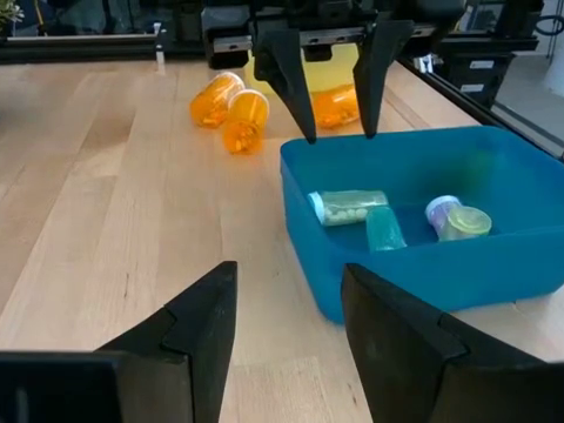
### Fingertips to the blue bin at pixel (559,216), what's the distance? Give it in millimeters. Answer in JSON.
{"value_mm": 240}

